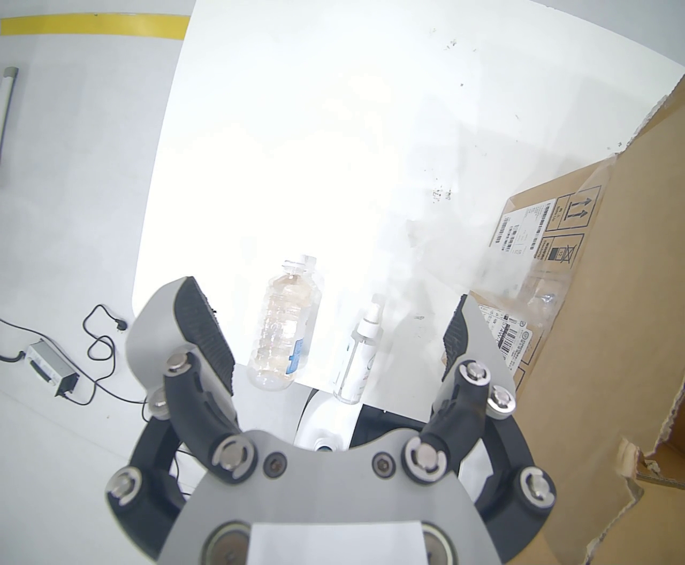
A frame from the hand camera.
Q: Estimate how far from the lens the plastic bottle located at (274, 359) is.
[a] 21cm [b] 33cm
A: [b]
Q: What is the longest measurement of the plastic bottle located at (274, 359)?
[a] 5cm [b] 17cm [c] 9cm
A: [b]
Q: depth from camera for the box located at (588, 322)
[a] 3cm [b] 29cm [c] 6cm [d] 13cm
A: [d]
